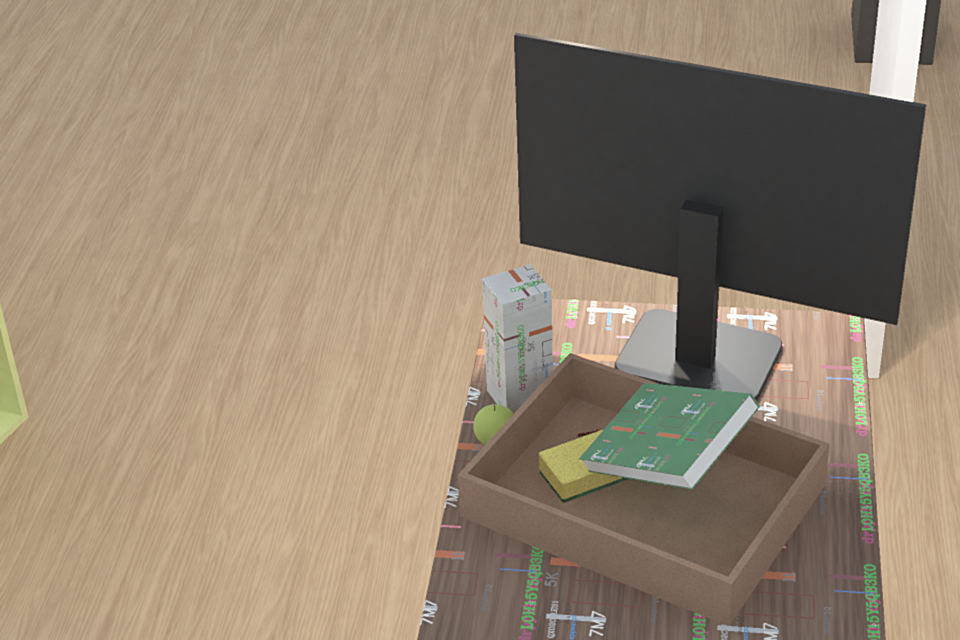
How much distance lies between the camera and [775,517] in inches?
90.44

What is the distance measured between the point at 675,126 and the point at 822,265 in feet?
0.93

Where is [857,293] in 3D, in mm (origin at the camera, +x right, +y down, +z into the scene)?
(523, -37, 2492)

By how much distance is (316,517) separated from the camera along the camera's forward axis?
3.70 m

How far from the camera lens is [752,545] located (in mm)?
2259

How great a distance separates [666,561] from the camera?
2250 millimetres

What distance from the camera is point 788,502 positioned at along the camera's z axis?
2.32 metres

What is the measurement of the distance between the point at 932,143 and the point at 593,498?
2.63m

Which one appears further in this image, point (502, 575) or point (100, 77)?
point (100, 77)

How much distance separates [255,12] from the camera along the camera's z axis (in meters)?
5.49

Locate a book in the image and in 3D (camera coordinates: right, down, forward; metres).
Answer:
[669,434], at (0.246, 0.149, 2.334)

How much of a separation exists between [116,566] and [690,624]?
5.526 feet

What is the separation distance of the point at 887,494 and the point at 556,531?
1.55 m

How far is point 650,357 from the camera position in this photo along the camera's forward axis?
267.0cm

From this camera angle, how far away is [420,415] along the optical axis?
394.9cm

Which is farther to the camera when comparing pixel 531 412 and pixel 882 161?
pixel 531 412

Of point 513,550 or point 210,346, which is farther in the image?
point 210,346

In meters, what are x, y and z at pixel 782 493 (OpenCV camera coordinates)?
(0.410, 0.235, 2.436)
